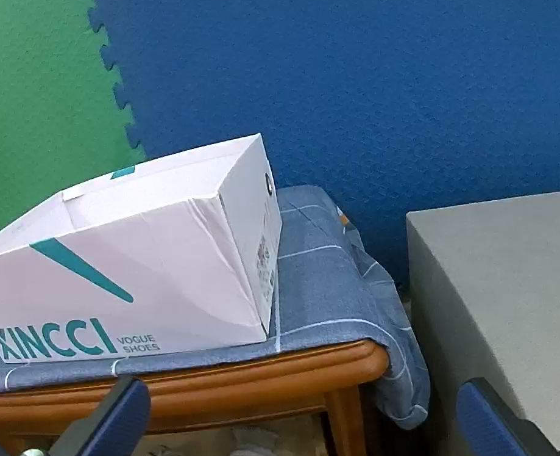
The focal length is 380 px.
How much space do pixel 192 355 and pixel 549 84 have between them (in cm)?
68.2

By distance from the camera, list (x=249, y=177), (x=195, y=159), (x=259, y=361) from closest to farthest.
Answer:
(x=259, y=361) → (x=249, y=177) → (x=195, y=159)

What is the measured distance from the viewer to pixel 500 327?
0.849ft

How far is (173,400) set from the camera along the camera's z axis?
0.25m

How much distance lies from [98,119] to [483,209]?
650mm

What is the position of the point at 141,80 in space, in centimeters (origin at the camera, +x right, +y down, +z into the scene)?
(-23.7, -25.5, 57.4)

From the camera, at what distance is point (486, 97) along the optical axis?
52.9 cm

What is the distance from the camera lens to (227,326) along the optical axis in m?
0.26

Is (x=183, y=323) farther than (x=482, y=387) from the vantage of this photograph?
Yes

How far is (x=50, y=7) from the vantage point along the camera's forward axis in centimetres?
49.1

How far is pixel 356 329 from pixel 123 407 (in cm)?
19.2

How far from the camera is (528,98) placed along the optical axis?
0.52 m

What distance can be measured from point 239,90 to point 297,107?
98 mm

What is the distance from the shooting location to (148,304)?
252 mm

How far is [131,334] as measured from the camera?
0.872ft

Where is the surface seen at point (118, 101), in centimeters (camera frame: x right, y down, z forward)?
(-28.5, -22.7, 59.4)

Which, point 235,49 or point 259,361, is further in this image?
point 235,49
